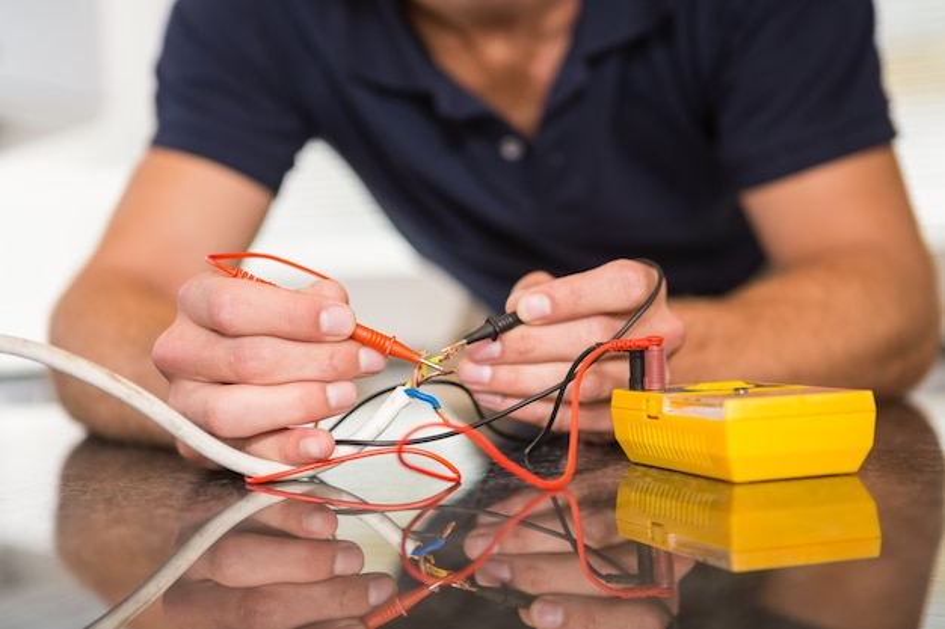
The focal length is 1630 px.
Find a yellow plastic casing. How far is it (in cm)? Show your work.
Location: (747, 429)
Opposite edges: (615, 426), (871, 432)
Size in pixels = sqrt((871 - 615)**2 + (432 - 426)**2) = 256 px
Physical size ~ 10.8 cm
Depth = focal length * physical size / size in pixels = 1630 * 10.8 / 256 = 68.8 cm
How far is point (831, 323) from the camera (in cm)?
99.5
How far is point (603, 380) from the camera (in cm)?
79.3
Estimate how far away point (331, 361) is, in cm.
73.0
